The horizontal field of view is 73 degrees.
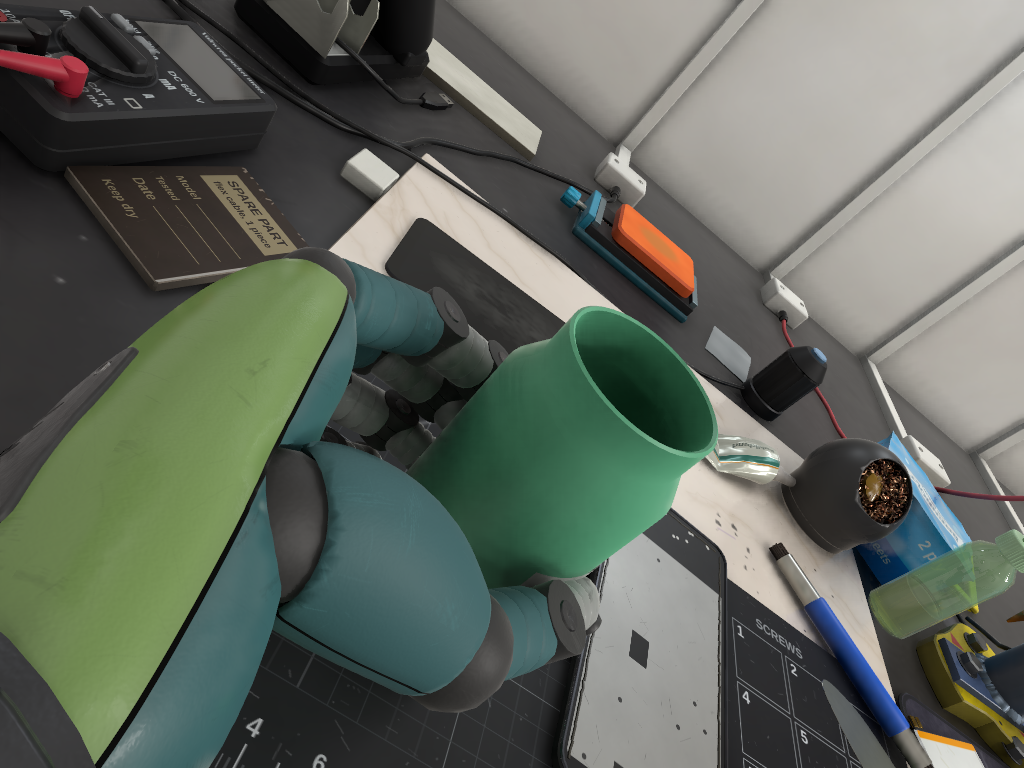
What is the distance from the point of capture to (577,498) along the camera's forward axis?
148mm

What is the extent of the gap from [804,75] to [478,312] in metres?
0.579

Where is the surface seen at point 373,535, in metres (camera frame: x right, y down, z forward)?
(-0.020, 0.021, 0.098)

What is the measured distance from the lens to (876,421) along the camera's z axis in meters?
0.774

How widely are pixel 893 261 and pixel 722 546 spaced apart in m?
0.615

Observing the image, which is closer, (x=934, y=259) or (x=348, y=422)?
(x=348, y=422)

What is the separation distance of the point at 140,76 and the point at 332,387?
24.8cm

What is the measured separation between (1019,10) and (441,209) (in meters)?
0.651

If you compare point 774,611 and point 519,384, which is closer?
point 519,384

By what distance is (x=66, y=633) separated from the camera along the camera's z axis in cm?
6.7

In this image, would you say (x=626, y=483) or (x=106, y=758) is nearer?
(x=106, y=758)

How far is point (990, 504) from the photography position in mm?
856

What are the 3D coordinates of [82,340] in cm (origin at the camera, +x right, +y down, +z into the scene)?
(-14.3, -1.5, 23.2)

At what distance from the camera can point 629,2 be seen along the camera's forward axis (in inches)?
29.21

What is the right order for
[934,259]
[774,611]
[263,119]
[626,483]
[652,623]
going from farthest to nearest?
[934,259]
[774,611]
[263,119]
[652,623]
[626,483]

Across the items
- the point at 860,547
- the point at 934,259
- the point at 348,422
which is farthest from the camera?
the point at 934,259

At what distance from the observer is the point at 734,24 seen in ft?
2.382

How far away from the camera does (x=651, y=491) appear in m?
0.154

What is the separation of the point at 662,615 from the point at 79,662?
0.270 m

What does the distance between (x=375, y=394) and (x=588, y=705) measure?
0.445 ft

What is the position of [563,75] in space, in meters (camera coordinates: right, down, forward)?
(0.059, -0.352, 0.794)

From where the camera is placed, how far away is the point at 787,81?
0.754 m

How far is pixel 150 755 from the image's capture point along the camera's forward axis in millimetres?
69
